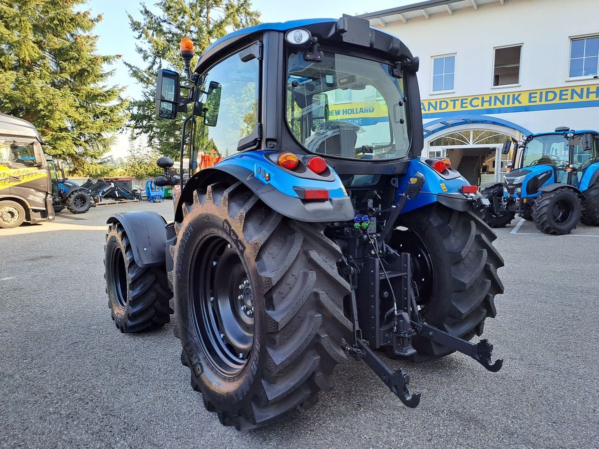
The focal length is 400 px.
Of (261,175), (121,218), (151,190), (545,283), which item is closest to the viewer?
(261,175)

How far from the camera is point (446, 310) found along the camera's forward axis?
262 centimetres

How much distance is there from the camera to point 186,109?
321 centimetres

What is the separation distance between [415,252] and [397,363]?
31.8 inches

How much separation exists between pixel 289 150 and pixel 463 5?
51.2 ft

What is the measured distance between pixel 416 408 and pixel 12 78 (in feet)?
69.2

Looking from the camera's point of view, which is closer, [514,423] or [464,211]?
[514,423]

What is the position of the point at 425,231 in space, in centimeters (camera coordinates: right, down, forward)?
(86, 5, 271)

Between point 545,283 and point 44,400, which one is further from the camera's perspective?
point 545,283

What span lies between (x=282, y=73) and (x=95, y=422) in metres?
2.23

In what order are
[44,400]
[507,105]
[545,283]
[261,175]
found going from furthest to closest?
[507,105], [545,283], [44,400], [261,175]

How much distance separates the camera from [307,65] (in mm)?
2377

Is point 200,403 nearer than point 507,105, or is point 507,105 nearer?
point 200,403

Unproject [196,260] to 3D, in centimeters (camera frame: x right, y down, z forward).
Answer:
(-64, 22, 246)

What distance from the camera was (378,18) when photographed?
16.0 meters

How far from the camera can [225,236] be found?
6.85ft

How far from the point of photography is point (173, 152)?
80.9 feet

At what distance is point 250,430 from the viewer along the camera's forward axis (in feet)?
6.84

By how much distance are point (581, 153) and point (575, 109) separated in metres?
5.03

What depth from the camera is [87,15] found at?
20219mm

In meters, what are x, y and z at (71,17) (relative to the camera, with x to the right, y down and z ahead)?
(-11.32, -10.26, 19.64)

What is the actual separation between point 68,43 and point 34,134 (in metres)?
10.3

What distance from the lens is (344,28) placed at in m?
2.25
